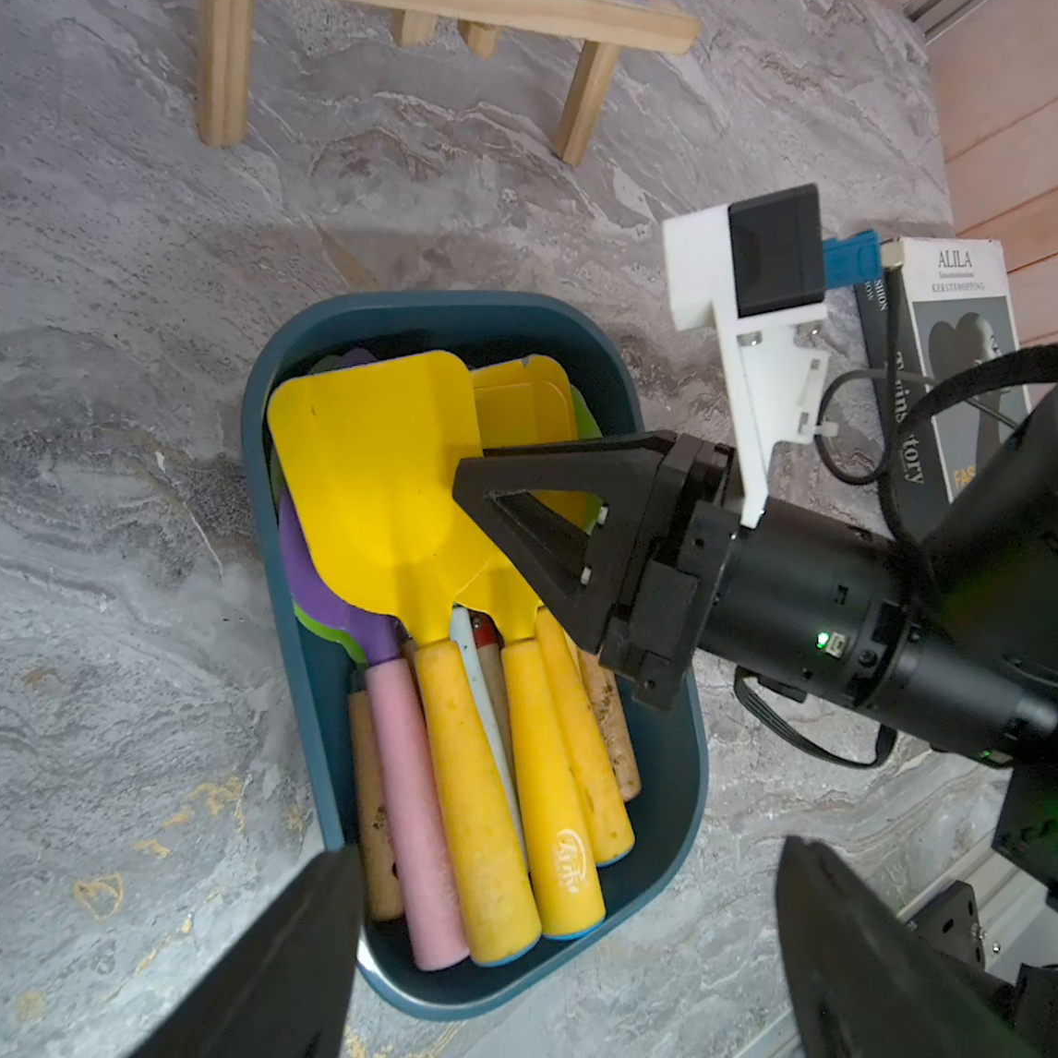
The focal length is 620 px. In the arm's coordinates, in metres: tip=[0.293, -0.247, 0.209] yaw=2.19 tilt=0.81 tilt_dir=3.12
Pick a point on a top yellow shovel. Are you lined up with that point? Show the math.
Top yellow shovel: at (372, 468)
Spot straight below the gripper: (320, 713)
Gap right in the picture ≈ 0.003 m
Gap up in the picture ≈ 0.085 m
Picture right, in the arm's axes = (cos(yaw), sin(yaw)) = (cos(2.19), sin(2.19)) = (-0.580, 0.814)
Picture up, in the arm's axes = (-sin(yaw), cos(yaw)) = (-0.814, -0.580)
Move = gap right * picture right + gap up * picture up = 0.003 * (-0.580, 0.814) + 0.085 * (-0.814, -0.580) = (-0.071, -0.047) m
Target = tip + move = (0.293, -0.247) + (-0.071, -0.047) = (0.222, -0.294) m
Distance to move = sqrt((-0.071)^2 + (-0.047)^2) = 0.085 m
Lined up (within 0.02 m)? 0.085 >= 0.02, so no
